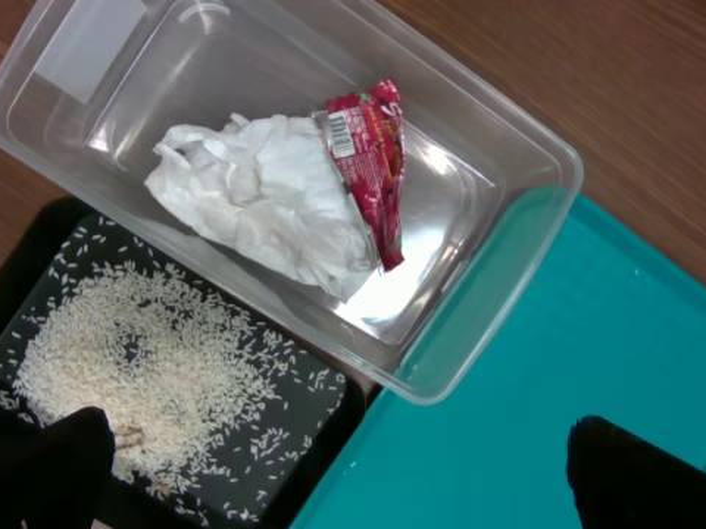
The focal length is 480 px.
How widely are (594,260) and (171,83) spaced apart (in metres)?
0.373

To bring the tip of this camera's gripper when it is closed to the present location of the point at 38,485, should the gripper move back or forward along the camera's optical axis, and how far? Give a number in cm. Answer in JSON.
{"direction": "back", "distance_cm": 2.3}

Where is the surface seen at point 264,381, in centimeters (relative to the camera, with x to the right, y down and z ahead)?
(-7.1, 9.3, 38.0)

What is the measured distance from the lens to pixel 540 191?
1.110 feet

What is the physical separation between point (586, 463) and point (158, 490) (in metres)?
0.376

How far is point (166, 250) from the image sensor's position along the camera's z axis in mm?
279

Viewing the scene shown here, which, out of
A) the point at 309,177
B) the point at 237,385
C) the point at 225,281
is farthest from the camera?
the point at 237,385

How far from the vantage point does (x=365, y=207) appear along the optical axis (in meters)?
0.353

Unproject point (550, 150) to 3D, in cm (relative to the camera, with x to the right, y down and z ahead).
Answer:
(12.2, -7.0, 29.7)

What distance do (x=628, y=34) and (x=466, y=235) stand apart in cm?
22.3

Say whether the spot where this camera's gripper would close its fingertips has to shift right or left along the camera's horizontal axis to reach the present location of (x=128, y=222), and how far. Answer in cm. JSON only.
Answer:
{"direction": "left", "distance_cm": 12.5}

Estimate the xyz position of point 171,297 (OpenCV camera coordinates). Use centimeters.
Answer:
(-14.2, 2.6, 36.9)

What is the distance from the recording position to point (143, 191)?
0.360 meters

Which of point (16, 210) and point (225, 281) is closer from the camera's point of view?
point (225, 281)

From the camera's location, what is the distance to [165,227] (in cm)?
33.9

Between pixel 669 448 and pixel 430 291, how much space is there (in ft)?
0.858

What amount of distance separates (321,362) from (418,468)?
0.122 m

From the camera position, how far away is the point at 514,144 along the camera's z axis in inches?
12.78

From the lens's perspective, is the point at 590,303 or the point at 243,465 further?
the point at 590,303

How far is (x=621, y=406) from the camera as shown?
1.367ft

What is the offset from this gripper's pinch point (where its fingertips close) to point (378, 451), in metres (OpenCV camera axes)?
(0.024, 0.121, 0.299)

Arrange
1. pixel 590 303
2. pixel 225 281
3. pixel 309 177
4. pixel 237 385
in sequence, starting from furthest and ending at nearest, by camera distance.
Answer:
1. pixel 590 303
2. pixel 237 385
3. pixel 309 177
4. pixel 225 281

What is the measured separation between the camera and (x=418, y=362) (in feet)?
1.211

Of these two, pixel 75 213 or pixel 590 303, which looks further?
pixel 590 303

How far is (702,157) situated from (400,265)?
284 millimetres

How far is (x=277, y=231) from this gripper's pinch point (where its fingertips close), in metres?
0.261

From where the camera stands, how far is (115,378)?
0.366 m
